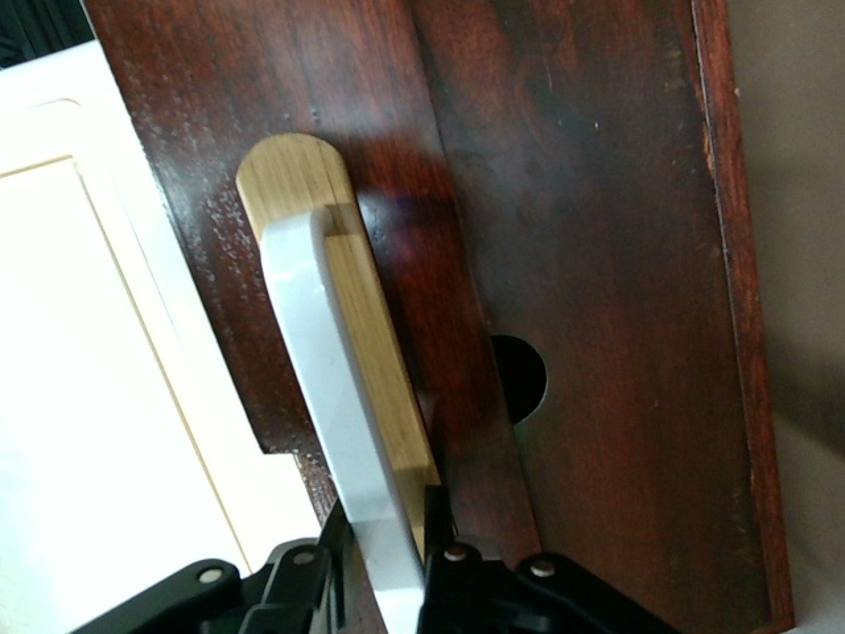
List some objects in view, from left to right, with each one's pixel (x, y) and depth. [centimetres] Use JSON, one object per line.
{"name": "white panel door", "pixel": [130, 456], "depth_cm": 22.9}
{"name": "dark brown wooden cabinet", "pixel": [552, 194], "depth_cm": 19.5}

